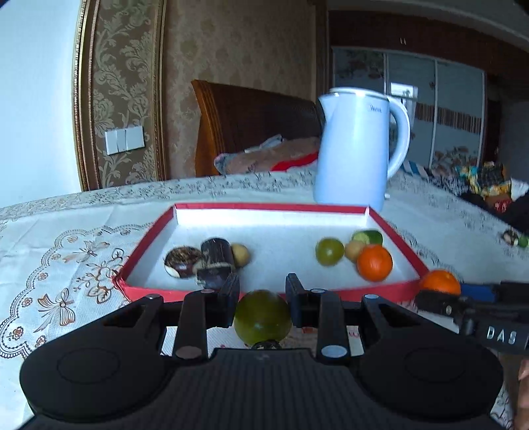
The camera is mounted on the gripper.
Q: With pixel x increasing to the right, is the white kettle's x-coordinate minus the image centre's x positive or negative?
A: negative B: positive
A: B
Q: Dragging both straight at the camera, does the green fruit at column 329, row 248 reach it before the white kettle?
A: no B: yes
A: B
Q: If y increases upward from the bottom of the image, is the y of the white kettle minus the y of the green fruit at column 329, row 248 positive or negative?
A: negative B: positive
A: B
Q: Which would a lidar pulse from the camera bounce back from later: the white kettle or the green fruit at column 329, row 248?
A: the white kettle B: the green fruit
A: A
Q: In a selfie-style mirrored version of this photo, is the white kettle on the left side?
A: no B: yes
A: B
